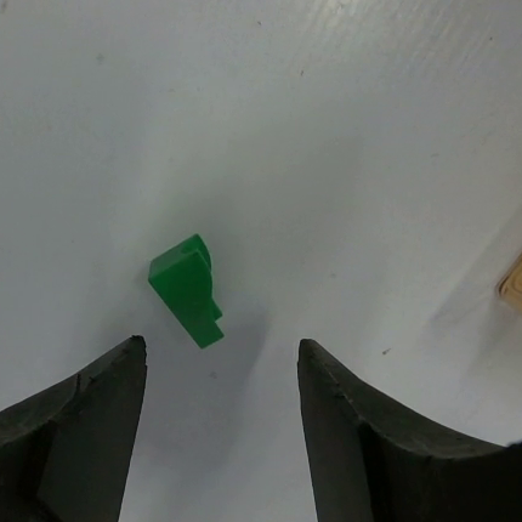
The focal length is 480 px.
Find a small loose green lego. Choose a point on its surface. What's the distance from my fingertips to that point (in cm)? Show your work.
Where the fingertips would meet: at (219, 348), depth ≈ 14.9 cm
Small loose green lego: at (187, 291), depth ≈ 15.6 cm
Forward = object depth − fingertip depth = 15.6 − 14.9 = 0.7 cm
Right of the fingertips ≈ -1.1 cm
Down from the fingertips ≈ -1.8 cm
Straight-line distance = √(forward² + right² + down²) = √(0.7² + (-1.1)² + (-1.8)²) = 2.2 cm
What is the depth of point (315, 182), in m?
0.157
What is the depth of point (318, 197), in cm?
16.0
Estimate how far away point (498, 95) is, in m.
0.148
